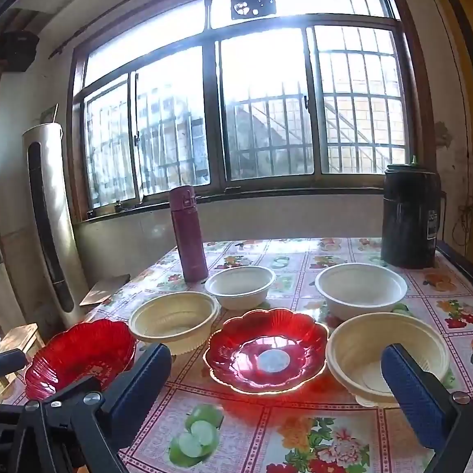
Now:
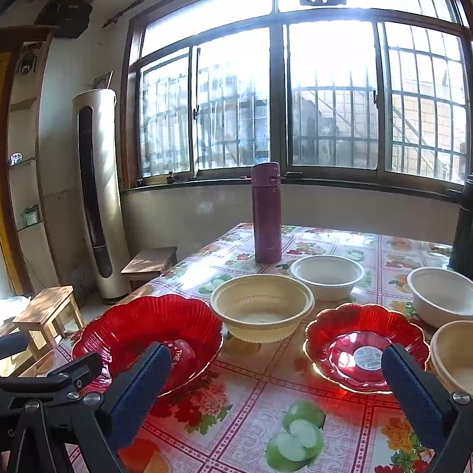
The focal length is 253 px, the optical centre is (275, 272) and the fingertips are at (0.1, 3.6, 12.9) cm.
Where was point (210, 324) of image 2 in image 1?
[130, 342]
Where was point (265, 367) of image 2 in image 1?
[177, 376]
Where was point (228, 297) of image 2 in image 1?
[148, 317]
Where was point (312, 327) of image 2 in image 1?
[215, 336]
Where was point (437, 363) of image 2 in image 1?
[330, 360]
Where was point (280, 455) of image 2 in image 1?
[180, 452]
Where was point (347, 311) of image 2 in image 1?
[251, 318]
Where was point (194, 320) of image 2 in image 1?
[120, 340]
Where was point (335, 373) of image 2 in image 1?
[235, 377]
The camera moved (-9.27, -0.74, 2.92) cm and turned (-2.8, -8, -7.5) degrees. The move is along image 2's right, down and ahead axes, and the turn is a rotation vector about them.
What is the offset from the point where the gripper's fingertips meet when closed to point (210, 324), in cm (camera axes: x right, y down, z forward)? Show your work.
In image 1: (130, 342)
Lens distortion: too large to triangulate
Estimated depth: about 32.5 cm
Right of the camera: about -8.6 cm
Down from the camera: about 7.0 cm
Offset = (right, down, depth) - fingertips = (-8.6, 7.0, 32.5) - (0.1, 3.6, 12.9) = (-8.7, 3.4, 19.6) cm
Is that point where the fingertips would close? no
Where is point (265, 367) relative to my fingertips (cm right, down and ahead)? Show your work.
In image 1: (177, 376)
Lens distortion: too large to triangulate
Estimated depth: about 29.5 cm
Right of the camera: about -1.2 cm
Down from the camera: about 11.7 cm
Offset = (right, down, depth) - fingertips = (-1.2, 11.7, 29.5) - (0.1, 3.6, 12.9) = (-1.3, 8.1, 16.6) cm
Is that point where the fingertips would close? no
